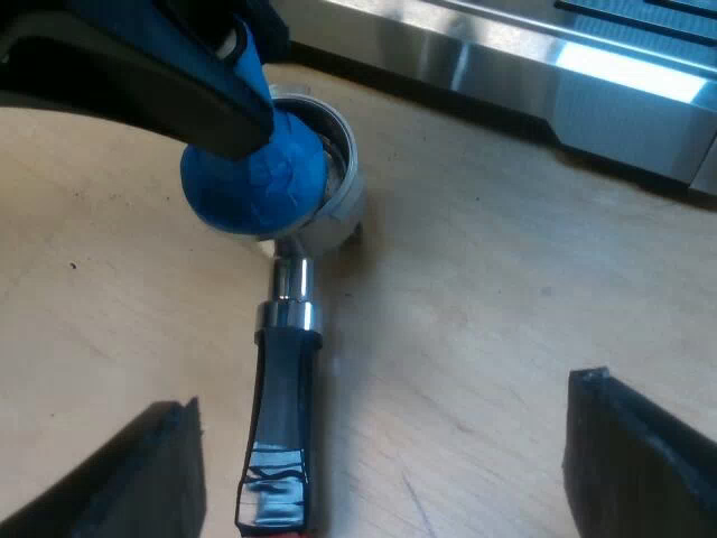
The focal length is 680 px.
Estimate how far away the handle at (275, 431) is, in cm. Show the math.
Real size ≈ 2.0 cm
Opposite edges: (251, 430), (309, 434)
Apparent size = sqrt((309 - 251)^2 + (434 - 430)^2) = 58 px
Depth = focal length * real size / apparent size = 680 * 2.0 / 58 = 23.4 cm
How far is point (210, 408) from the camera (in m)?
0.280
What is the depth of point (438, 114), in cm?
34.1
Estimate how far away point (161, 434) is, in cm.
9.4
